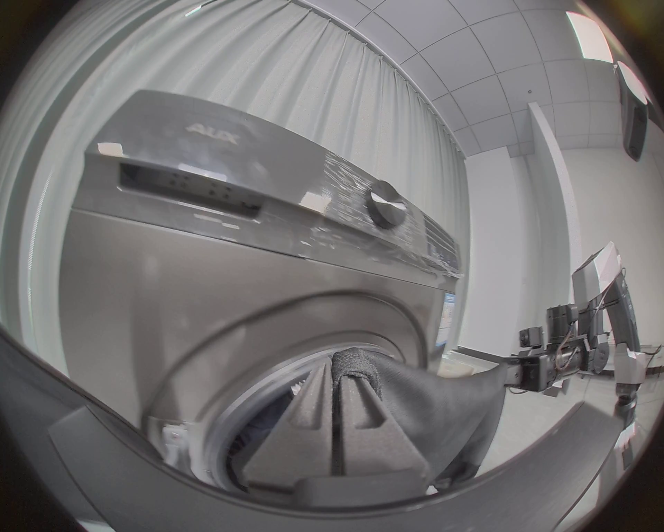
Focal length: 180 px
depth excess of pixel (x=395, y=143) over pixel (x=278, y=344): 3.1 ft
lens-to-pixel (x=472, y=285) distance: 6.2 ft
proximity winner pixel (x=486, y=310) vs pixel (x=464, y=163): Pixel (x=486, y=310)
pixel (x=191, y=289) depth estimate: 0.4 ft
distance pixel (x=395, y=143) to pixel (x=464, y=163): 6.7 ft
